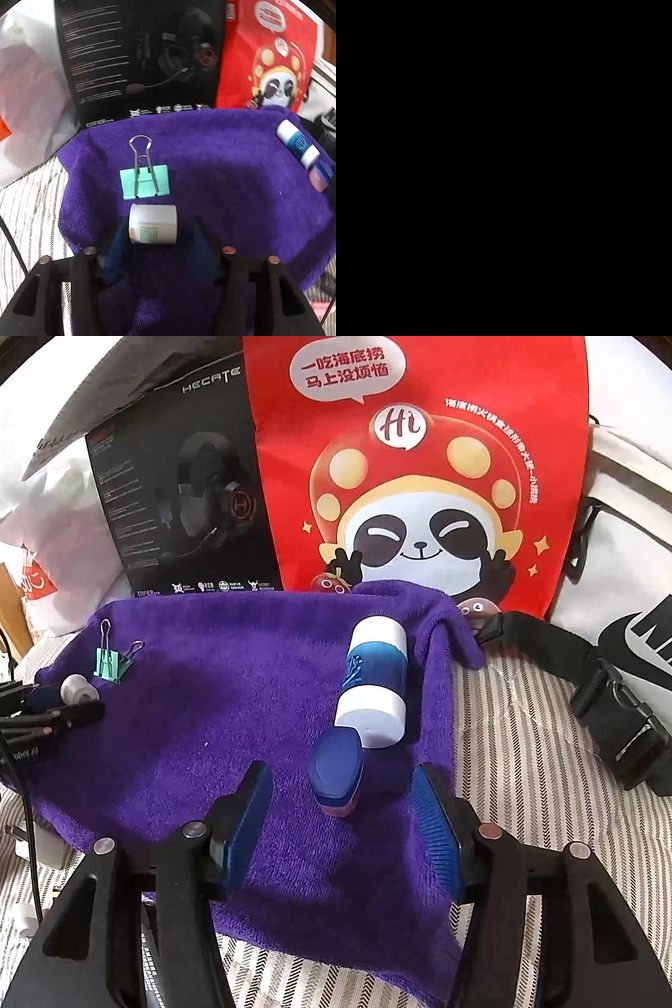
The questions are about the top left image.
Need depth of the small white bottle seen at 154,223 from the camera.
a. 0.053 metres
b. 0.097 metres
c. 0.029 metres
b.
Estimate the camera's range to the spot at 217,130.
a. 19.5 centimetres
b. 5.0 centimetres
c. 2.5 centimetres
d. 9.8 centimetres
a.
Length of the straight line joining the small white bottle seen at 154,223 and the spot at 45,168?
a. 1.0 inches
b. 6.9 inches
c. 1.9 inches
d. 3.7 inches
b.
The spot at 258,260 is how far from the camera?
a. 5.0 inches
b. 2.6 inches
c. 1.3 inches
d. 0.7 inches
b.
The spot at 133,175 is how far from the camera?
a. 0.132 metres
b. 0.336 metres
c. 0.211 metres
a.
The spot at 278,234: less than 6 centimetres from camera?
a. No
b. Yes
a.
